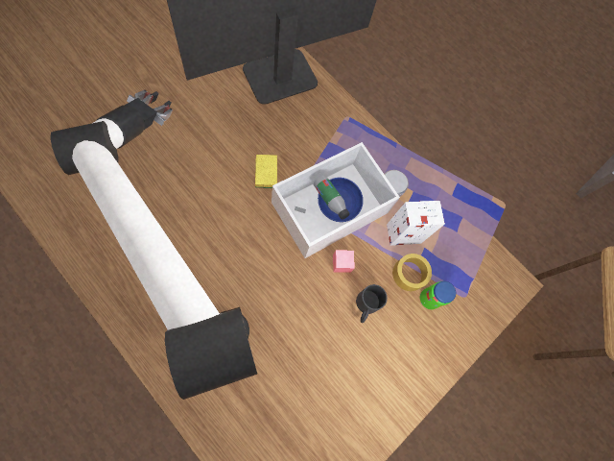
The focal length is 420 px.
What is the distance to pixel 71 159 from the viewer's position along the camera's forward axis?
2.432 ft

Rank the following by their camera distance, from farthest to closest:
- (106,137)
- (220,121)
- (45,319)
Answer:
(45,319) > (220,121) > (106,137)

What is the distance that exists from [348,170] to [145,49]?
79.3 cm

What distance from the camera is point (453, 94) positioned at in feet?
7.78

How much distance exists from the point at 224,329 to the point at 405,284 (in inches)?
31.58

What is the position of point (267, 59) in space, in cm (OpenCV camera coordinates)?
(-13.6, -58.3, 142.9)

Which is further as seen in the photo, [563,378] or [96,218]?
[563,378]

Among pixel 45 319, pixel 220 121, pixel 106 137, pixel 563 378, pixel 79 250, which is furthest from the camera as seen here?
pixel 563 378

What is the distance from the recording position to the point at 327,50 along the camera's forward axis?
2.38 m

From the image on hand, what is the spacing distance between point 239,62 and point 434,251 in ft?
2.69

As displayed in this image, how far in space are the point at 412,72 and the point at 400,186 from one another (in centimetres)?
137.4

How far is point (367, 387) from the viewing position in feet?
3.69

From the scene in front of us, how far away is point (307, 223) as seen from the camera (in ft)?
4.12

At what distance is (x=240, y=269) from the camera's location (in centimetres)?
119.3

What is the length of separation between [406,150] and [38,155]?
112.9 centimetres

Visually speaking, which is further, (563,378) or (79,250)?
(563,378)

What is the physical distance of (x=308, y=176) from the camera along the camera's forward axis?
121.8 cm

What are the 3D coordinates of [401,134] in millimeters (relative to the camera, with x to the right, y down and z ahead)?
(506, -511, 2247)

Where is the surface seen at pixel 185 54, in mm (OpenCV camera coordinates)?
(-332, -481, 1146)

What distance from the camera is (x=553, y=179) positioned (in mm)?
2257

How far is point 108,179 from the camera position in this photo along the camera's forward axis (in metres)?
0.67

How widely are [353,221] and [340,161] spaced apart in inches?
8.33
